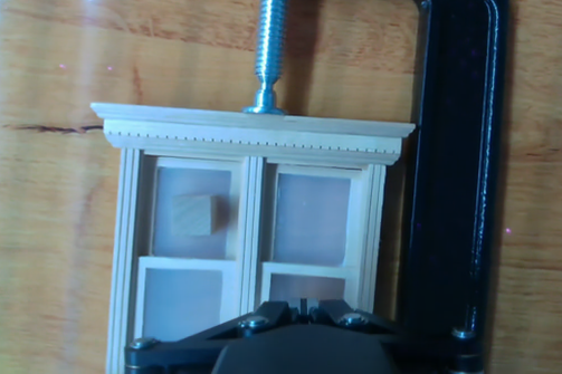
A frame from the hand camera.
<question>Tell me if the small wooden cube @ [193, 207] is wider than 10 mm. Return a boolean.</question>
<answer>True</answer>
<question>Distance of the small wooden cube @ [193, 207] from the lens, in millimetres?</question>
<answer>Its depth is about 255 mm.</answer>
